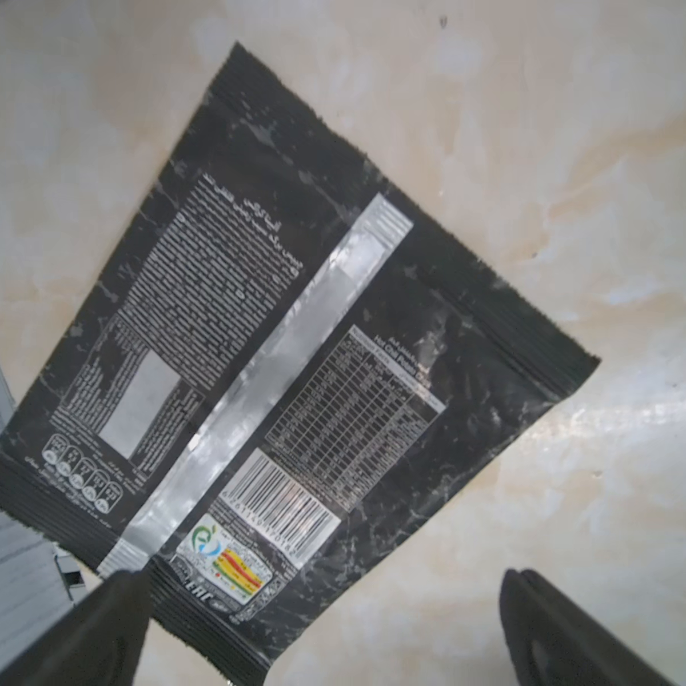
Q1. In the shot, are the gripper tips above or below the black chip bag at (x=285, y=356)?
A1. below

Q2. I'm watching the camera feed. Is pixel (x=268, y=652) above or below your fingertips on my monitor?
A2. below

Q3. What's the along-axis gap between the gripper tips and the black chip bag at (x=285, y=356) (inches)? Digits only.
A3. 2.7

